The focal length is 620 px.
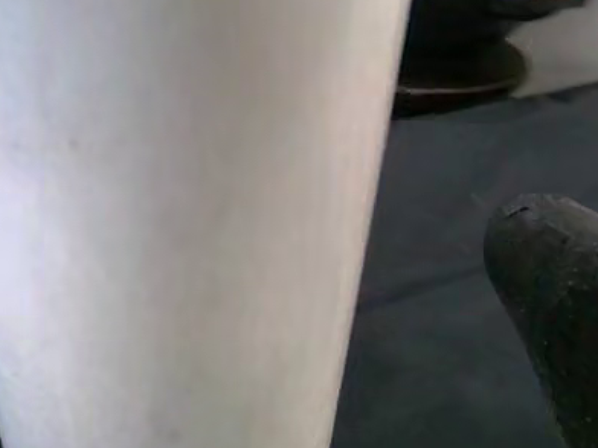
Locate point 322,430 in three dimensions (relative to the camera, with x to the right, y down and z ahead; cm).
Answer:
(0.2, 2.2, 6.9)

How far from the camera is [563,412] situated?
84mm

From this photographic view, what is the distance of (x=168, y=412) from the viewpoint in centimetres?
5.5

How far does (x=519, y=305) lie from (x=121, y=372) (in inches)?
2.35

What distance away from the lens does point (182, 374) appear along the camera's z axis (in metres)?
0.053

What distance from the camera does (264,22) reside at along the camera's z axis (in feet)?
0.132

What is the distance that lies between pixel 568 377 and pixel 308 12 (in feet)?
0.201

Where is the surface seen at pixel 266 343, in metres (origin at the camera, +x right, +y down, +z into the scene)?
(-0.003, 0.010, 0.055)

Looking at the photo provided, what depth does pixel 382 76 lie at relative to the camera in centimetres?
5.0

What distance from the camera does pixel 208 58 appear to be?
0.040 metres

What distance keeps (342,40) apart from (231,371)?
29mm

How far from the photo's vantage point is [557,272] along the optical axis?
0.083 m

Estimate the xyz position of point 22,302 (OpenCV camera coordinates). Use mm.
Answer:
(-24, 7, 52)

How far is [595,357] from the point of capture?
0.250 ft

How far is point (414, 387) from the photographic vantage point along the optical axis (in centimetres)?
32.2

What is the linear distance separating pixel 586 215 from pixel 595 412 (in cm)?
2.5

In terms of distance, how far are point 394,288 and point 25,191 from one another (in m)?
0.346
